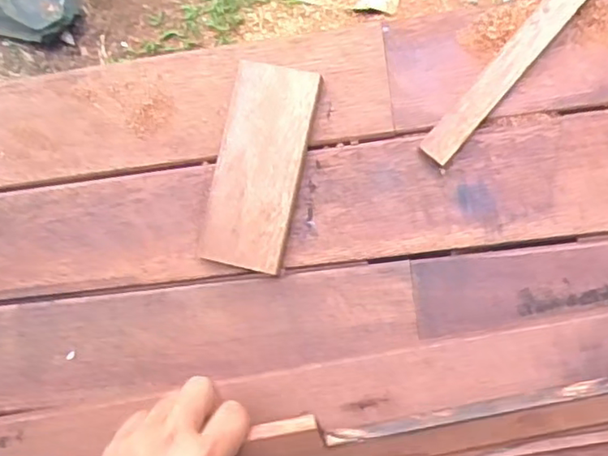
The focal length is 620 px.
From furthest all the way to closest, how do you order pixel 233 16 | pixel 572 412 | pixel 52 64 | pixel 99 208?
pixel 52 64
pixel 233 16
pixel 99 208
pixel 572 412

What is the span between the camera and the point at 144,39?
1947 mm

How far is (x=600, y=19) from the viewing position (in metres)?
0.459

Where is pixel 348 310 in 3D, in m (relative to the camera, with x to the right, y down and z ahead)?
(0.034, 0.063, 0.476)

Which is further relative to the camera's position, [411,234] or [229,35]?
[229,35]

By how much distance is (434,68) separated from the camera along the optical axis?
0.477 m

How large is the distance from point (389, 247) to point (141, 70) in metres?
0.252

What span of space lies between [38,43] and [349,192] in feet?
6.017

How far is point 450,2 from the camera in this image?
175.2 cm

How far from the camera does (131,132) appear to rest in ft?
1.679

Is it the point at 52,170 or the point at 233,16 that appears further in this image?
the point at 233,16

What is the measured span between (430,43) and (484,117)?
0.073 m

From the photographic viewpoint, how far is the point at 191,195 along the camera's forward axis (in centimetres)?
49.8

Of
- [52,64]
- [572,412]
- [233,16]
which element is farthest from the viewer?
[52,64]

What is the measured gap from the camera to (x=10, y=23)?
6.457ft

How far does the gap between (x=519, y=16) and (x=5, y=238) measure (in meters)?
0.454

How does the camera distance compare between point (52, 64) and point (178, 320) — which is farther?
point (52, 64)

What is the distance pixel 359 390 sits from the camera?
17.65 inches

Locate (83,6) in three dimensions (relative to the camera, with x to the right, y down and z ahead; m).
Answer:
(-0.694, -0.698, 1.955)

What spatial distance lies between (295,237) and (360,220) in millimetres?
52

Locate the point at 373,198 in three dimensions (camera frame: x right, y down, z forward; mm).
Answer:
(53, -23, 476)

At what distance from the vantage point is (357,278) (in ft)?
1.558

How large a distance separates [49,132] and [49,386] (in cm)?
21.3
